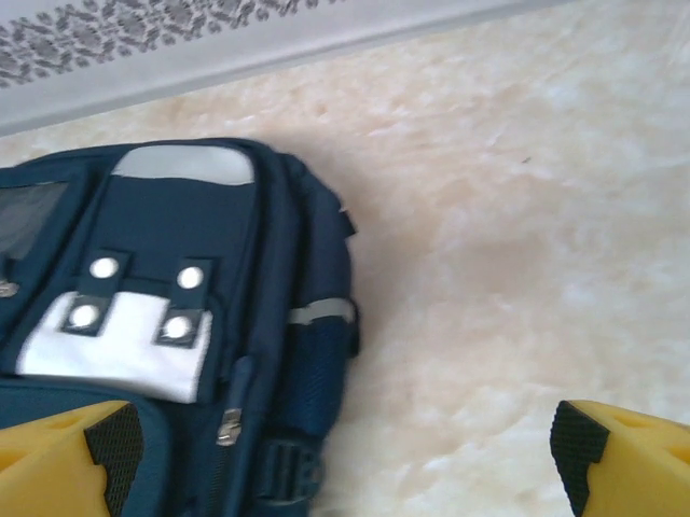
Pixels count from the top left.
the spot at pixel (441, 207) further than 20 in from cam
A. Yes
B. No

B. No

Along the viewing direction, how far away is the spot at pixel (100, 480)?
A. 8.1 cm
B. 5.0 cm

A. 8.1 cm

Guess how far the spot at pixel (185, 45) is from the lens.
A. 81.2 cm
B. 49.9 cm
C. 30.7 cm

B. 49.9 cm

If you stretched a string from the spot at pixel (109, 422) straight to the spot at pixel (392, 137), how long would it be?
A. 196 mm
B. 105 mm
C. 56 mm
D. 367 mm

D. 367 mm

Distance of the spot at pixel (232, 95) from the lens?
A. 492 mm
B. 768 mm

A. 492 mm

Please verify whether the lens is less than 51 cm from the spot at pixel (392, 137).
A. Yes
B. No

A. Yes

